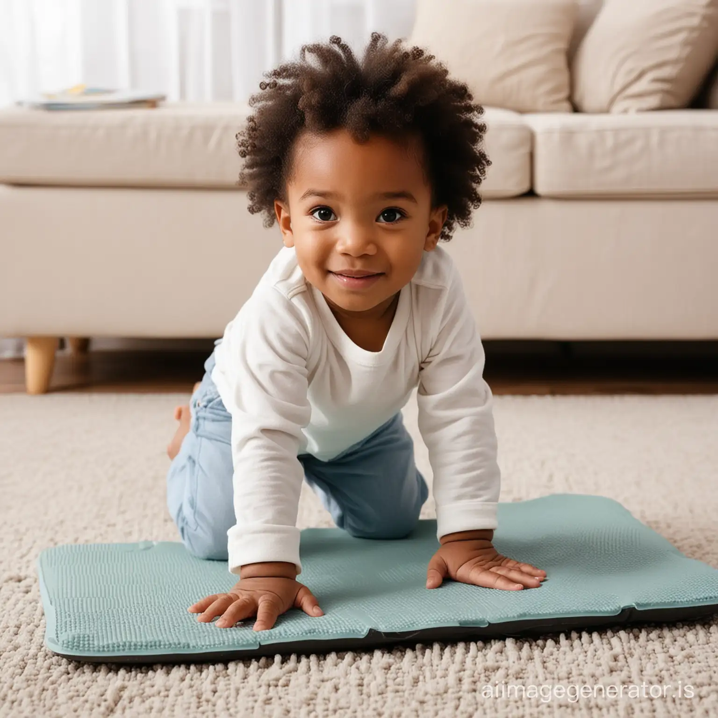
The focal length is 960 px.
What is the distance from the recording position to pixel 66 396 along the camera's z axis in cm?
181

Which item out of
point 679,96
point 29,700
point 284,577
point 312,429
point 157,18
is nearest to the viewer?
point 29,700

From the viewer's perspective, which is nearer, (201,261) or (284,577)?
(284,577)

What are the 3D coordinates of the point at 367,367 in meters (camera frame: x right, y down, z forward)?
(0.01, 0.01, 0.93)

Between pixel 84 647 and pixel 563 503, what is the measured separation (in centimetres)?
60

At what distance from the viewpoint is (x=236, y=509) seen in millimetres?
868

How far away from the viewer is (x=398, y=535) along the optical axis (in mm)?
1075

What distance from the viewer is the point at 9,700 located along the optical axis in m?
0.73

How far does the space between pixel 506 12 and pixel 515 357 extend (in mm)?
778

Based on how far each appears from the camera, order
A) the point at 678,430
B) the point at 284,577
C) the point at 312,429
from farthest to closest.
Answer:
the point at 678,430
the point at 312,429
the point at 284,577

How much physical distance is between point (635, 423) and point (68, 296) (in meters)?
1.03

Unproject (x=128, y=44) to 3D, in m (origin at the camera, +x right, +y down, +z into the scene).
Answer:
(-0.59, -0.80, 2.46)

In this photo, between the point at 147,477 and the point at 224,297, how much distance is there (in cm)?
52

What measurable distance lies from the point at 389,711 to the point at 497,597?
0.18 metres

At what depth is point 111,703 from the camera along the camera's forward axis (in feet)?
2.34

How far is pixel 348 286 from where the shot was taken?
33.9 inches

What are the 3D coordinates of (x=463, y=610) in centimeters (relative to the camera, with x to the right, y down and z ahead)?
(9, 21, 82)

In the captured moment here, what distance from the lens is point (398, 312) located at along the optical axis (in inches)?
37.4

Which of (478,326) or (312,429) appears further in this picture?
(478,326)

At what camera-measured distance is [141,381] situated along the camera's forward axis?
196 cm

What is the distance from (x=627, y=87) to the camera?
2025mm

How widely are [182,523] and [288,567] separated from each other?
23cm

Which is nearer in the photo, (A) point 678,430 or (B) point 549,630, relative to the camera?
(B) point 549,630
